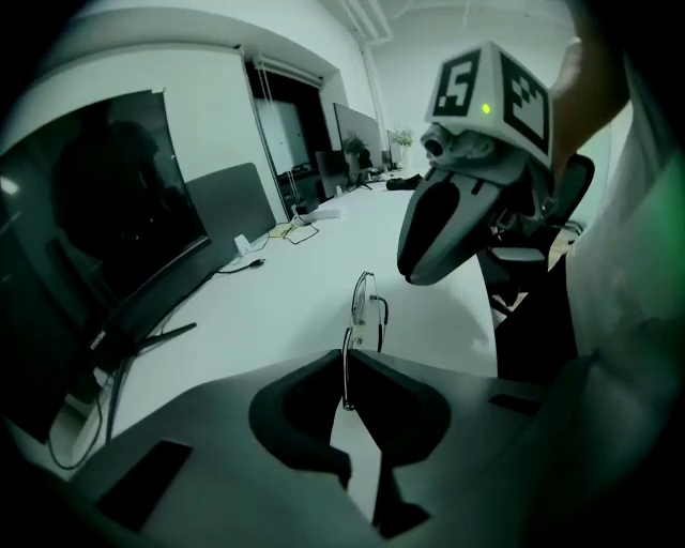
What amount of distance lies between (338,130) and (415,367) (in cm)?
93.5

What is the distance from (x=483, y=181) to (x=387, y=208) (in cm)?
48.9

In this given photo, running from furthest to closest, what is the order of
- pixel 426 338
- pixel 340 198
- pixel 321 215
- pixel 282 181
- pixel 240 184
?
1. pixel 282 181
2. pixel 340 198
3. pixel 321 215
4. pixel 240 184
5. pixel 426 338

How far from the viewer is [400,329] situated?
0.18 m

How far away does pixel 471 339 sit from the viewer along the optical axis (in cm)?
14.7

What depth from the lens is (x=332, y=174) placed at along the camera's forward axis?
2.682 feet

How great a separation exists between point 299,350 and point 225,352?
0.12 metres

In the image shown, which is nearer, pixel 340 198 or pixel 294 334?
pixel 294 334

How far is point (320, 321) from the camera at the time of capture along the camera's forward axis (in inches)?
8.49

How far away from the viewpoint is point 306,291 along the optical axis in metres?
0.27

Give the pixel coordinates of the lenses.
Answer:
(361,301)

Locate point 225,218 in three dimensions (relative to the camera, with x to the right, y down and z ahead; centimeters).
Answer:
(-34.5, -15.8, 39.5)

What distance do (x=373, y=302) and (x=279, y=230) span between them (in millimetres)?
486

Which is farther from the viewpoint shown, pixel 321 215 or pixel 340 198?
pixel 340 198

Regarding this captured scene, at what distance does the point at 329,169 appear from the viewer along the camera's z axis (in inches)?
31.07

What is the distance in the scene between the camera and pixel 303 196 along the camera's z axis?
115.2 centimetres

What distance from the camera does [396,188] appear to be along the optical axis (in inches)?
29.84

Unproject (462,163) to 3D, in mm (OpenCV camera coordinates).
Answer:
(96, -88, 97)
